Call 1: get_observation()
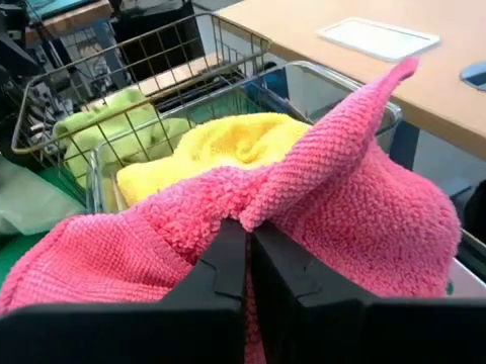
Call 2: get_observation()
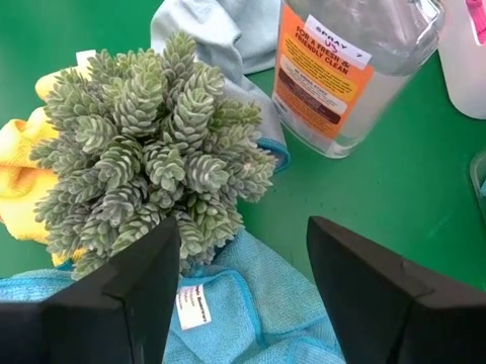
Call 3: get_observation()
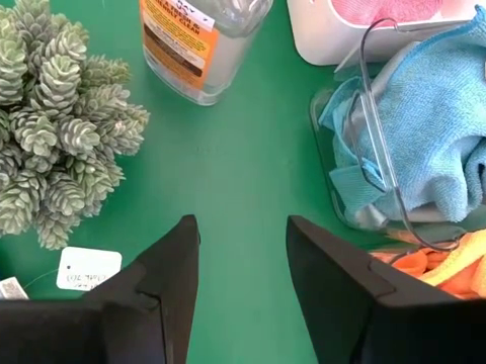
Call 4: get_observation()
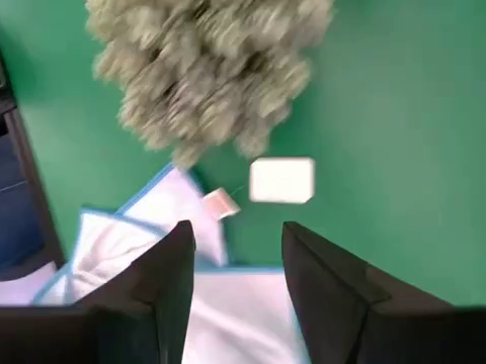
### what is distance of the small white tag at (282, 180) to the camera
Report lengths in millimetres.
296 mm

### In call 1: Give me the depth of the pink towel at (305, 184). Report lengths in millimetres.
97 mm

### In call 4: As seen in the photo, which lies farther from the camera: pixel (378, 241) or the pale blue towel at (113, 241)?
the pale blue towel at (113, 241)

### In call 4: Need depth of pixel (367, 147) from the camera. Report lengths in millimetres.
279 mm

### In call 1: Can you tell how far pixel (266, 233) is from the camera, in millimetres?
91 mm

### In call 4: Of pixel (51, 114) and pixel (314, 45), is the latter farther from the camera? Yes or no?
no

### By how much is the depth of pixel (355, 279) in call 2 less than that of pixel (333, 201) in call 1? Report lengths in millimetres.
29 mm

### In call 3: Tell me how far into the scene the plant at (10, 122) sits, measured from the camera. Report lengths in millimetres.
158 mm

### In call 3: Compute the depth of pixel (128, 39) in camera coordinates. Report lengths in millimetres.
307 mm

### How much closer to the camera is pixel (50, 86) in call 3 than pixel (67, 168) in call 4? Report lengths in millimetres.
187 mm

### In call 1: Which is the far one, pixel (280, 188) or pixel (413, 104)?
pixel (413, 104)

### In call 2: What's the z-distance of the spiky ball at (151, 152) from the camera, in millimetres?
160 mm

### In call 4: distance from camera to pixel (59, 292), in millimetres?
333 mm

